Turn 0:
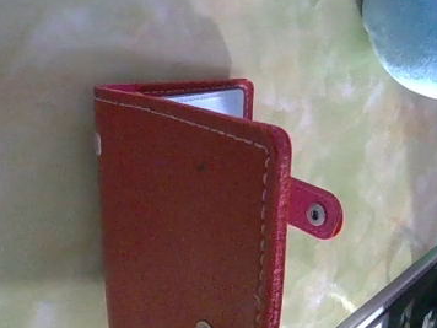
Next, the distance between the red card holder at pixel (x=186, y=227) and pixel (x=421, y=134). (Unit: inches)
The straight-line distance between the red card holder at pixel (x=186, y=227) and pixel (x=421, y=134) is 10.9 inches.

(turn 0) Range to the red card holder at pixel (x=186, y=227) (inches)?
Looking through the camera, the red card holder at pixel (x=186, y=227) is about 4.2 inches away.

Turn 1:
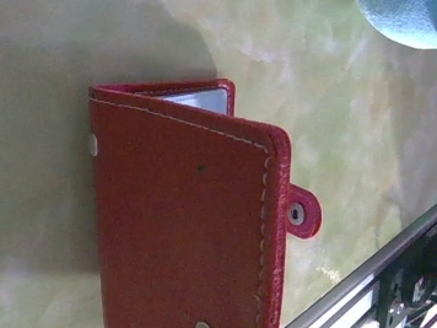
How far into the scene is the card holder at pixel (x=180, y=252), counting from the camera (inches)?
From the lens, the card holder at pixel (x=180, y=252) is about 4.1 inches away.

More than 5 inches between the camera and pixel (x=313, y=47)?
Yes

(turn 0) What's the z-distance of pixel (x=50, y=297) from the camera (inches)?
From the look of it, pixel (x=50, y=297) is 6.4 inches from the camera.

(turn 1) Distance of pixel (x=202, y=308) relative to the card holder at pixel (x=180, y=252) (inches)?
The vector from the card holder at pixel (x=180, y=252) to pixel (x=202, y=308) has a length of 0.5 inches.

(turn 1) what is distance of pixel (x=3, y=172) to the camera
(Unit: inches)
The estimated depth of pixel (x=3, y=172) from the camera is 5.8 inches.

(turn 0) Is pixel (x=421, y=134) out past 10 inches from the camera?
Yes

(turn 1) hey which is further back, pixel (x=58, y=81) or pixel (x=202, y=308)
Of the pair pixel (x=58, y=81) and pixel (x=202, y=308), the one farther out is pixel (x=58, y=81).

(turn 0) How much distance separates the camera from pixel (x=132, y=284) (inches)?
From the look of it, pixel (x=132, y=284) is 5.3 inches from the camera.

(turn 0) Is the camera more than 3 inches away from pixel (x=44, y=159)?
Yes

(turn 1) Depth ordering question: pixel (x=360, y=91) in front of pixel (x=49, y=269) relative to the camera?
No

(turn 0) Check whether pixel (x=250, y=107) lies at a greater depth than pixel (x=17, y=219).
Yes

